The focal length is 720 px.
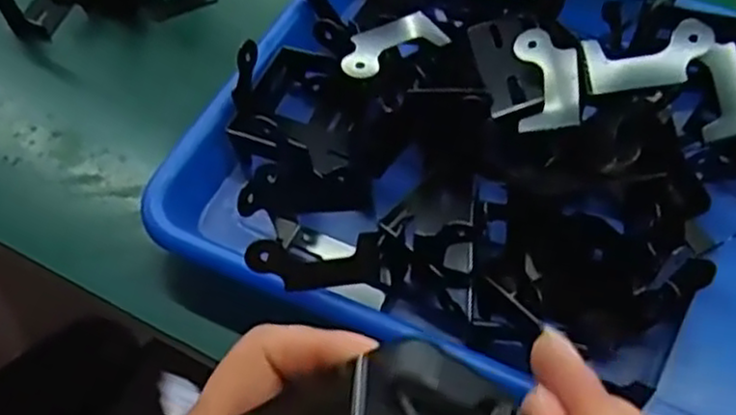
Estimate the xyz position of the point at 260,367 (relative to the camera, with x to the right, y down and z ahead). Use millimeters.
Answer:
(-32, 48, 215)

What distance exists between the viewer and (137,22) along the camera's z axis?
438mm

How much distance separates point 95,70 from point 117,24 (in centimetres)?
3.2

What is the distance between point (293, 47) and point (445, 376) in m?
0.23

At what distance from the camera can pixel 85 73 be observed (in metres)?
0.45

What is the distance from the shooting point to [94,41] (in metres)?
0.44

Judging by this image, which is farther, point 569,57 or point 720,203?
point 720,203

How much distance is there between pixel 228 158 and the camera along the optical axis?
352 mm

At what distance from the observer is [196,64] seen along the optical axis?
1.549 feet

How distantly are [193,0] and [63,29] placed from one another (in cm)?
7.9

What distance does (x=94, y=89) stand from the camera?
1.471ft

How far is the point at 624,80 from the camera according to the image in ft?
0.97

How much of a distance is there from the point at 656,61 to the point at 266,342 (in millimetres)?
194

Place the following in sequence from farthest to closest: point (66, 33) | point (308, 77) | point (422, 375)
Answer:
1. point (66, 33)
2. point (308, 77)
3. point (422, 375)

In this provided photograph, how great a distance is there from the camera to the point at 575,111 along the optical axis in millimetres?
297

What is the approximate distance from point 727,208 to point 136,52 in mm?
346

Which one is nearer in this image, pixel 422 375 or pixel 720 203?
pixel 422 375

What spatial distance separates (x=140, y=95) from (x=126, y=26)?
4.3cm

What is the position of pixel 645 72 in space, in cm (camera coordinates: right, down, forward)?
(11.3, -5.5, 29.3)

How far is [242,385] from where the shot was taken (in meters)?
0.21

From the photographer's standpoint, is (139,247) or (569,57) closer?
(569,57)

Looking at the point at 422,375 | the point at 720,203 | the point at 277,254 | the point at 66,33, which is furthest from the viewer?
the point at 66,33

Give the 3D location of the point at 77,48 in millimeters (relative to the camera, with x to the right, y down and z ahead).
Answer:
(-177, -97, 438)
